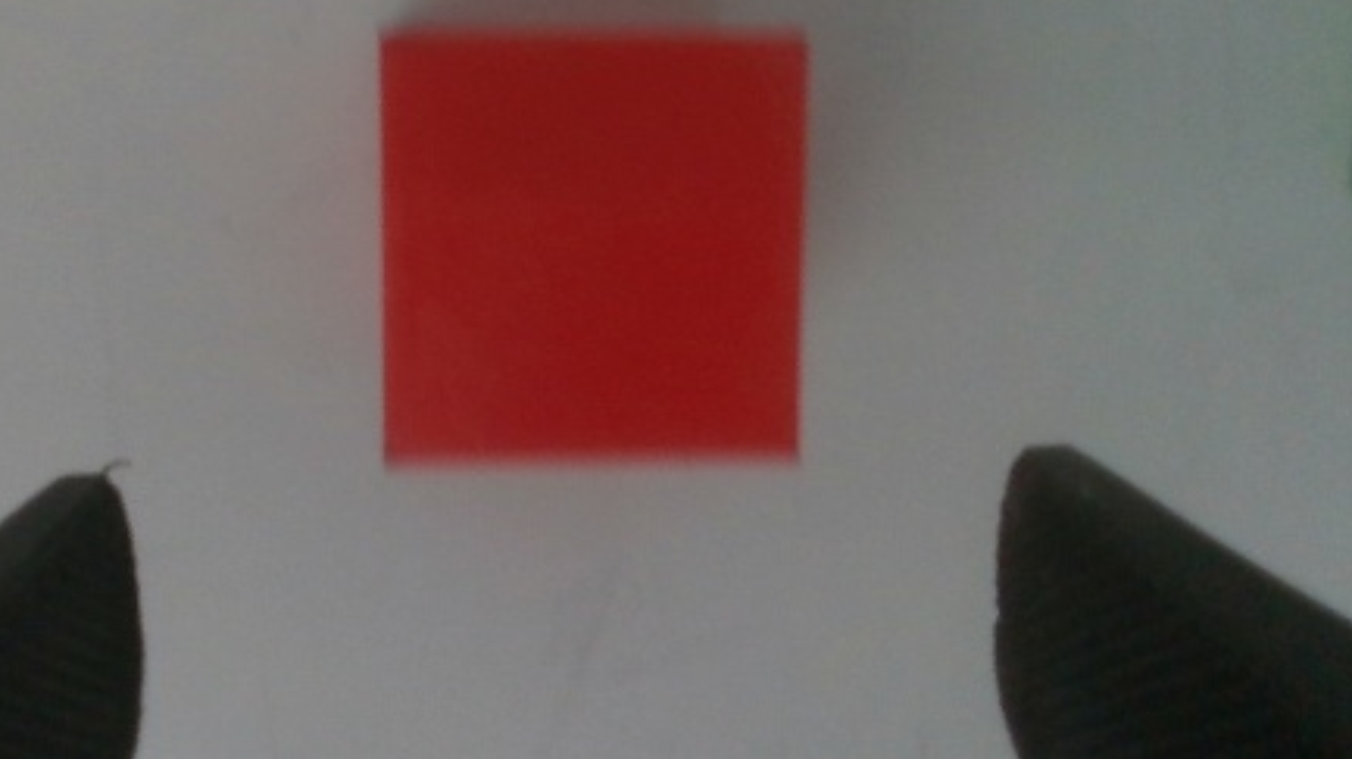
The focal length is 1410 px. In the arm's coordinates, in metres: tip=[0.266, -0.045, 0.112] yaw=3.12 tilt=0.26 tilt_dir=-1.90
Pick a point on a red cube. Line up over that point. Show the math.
Red cube: pixel (594, 245)
Spot straight below the gripper: (535, 405)
Gap right in the image ~ 0.008 m
Gap up in the image ~ 0.018 m
Image right, in the arm's axes = (cos(yaw), sin(yaw)) = (cos(3.12), sin(3.12)) = (-1.000, 0.022)
Image up, in the arm's axes = (-sin(yaw), cos(yaw)) = (-0.022, -1.000)
Move = gap right * image right + gap up * image up = 0.008 * (-1.000, 0.022) + 0.018 * (-0.022, -1.000) = (-0.008, -0.018) m
Target = tip + move = (0.266, -0.045) + (-0.008, -0.018) = (0.258, -0.063) m
Length of the move = sqrt((-0.008)**2 + (-0.018)**2) = 0.01970 m
Lined up already (within 0.02 m)? 0.01970 < 0.02, so yes
